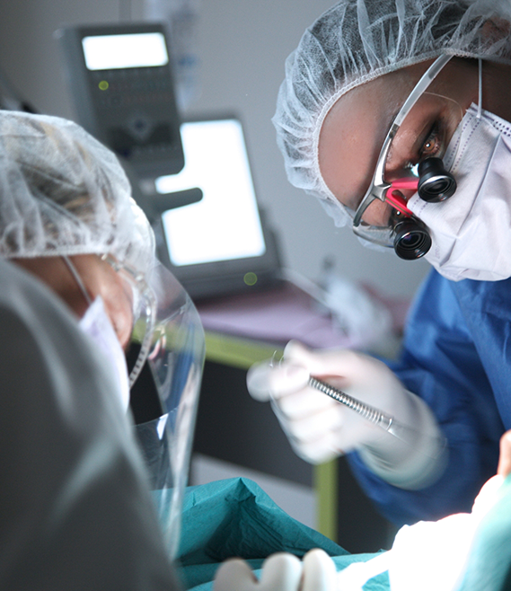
<question>What depth does the camera see the loupe lens at [435, 180] at? Use a full sentence.</question>
<answer>The image puts the loupe lens at [435, 180] at a depth of 76.7 centimeters.</answer>
<question>how far away is the spot at [258, 291] from the camera in this shot
Use a full sentence.</question>
<answer>Looking through the camera, the spot at [258, 291] is about 148.4 centimeters away.</answer>
<question>Would you say the medical monitor at [218, 217] is behind the white latex glove at [344, 424], depth-wise, from the camera's view?</question>
<answer>Yes.</answer>
<question>Are the camera and the face shield at [171, 387] more than 120 centimeters apart?</question>
<answer>No.</answer>
<question>What's the distance from my viewpoint to the dental handpiece? Use a full sentence.</question>
<answer>The estimated depth of the dental handpiece from the camera is 83.4 centimeters.</answer>
<question>Given 400 centimeters, is the spot at [312, 217] nearer the camera than that?</question>
<answer>Yes.</answer>
<question>Estimate the camera's range to the spot at [146, 318]. Tell me briefly.</question>
<answer>The scene depth at the spot at [146, 318] is 72.3 centimeters.</answer>
<question>Work out how far the spot at [71, 466] is from the camera's viewpoint. Use a full sentence.</question>
<answer>The distance between the lens and the spot at [71, 466] is 47.3 centimeters.</answer>
